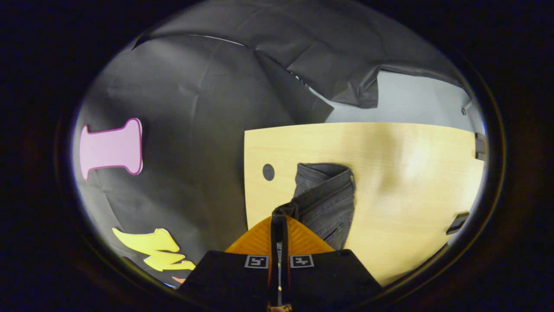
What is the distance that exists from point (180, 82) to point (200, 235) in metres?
0.65

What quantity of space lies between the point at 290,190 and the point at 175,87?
517 millimetres

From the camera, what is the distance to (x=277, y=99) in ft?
1.82

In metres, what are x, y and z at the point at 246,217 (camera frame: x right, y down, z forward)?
(-0.143, 0.296, 0.567)

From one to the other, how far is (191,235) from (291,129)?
579mm

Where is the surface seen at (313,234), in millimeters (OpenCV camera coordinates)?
(29, 70, 97)

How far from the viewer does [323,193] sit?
0.19 m

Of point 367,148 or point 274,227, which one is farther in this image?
point 367,148

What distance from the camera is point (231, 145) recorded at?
482mm

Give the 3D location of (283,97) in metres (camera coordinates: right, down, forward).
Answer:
(0.029, -0.337, 0.611)

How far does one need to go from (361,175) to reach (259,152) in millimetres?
321

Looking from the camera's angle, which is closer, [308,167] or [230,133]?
[308,167]

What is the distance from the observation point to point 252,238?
0.303 feet

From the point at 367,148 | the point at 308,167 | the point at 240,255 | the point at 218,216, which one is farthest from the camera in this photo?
the point at 218,216

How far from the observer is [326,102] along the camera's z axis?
3.119ft

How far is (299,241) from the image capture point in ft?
0.29

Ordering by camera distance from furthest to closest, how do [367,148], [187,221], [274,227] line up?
1. [187,221]
2. [367,148]
3. [274,227]

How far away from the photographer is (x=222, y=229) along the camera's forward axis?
488 millimetres

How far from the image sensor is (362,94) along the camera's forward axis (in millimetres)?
786

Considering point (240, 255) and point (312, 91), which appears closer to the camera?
point (240, 255)

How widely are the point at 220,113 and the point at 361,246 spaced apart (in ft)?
1.97

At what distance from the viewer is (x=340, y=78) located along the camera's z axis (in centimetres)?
68.8

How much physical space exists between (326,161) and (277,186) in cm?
18.5
